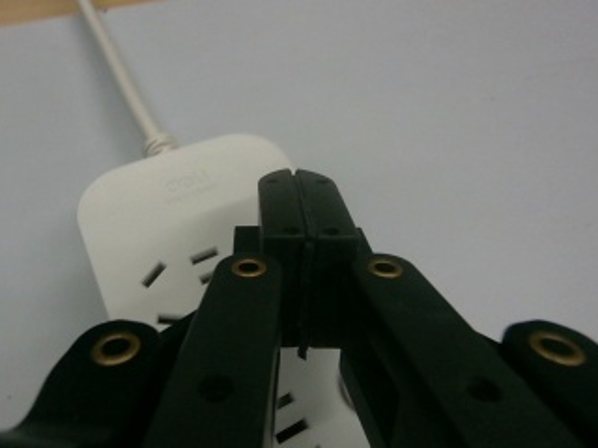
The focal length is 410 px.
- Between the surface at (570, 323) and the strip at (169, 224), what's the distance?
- About 14.7 cm
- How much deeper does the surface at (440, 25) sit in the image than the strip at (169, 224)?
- About 14.2 cm
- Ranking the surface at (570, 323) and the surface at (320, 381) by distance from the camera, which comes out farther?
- The surface at (570, 323)
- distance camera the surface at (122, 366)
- About 5.5 cm
